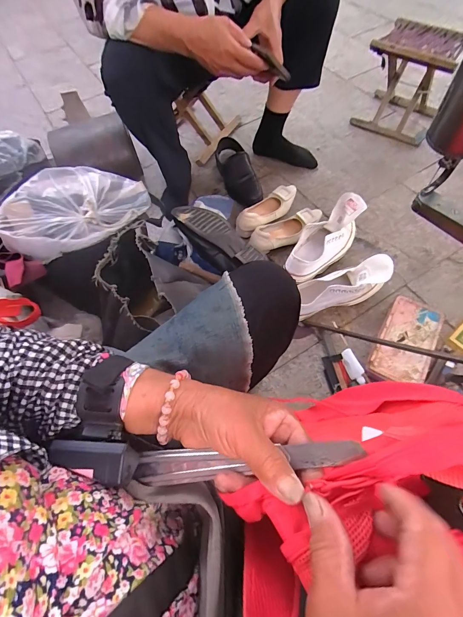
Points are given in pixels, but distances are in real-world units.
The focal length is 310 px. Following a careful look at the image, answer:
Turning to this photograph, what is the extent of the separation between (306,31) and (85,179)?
0.588 m

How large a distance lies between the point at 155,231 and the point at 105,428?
772 millimetres

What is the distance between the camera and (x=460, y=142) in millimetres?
290

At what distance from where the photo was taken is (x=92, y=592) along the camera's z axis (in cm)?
19.2

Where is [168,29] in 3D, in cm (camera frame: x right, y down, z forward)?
(-11.4, -50.3, 56.4)

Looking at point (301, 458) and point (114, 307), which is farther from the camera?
point (114, 307)

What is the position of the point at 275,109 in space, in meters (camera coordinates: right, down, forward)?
(0.130, -0.585, 0.921)

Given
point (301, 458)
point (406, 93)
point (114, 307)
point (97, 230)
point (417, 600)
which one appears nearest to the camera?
point (417, 600)

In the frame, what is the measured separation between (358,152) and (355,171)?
0.093m

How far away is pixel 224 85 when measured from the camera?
1.182 meters

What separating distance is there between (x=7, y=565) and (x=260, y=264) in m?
0.350

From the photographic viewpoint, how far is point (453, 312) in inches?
30.85

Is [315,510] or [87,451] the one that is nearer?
[315,510]

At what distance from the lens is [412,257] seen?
0.872 metres

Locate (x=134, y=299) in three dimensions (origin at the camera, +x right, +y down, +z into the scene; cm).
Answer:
(-21.3, -1.9, 68.8)

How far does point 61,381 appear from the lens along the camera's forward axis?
253 mm

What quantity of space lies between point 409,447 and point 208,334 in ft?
0.722

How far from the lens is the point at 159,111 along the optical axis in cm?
83.9

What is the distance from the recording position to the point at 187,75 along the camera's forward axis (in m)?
0.710

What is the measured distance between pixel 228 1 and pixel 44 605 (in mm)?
977

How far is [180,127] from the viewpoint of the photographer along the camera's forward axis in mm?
1222

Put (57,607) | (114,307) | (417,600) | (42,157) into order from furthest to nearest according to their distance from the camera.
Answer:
(42,157) > (114,307) > (57,607) > (417,600)

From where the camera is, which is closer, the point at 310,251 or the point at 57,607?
the point at 57,607
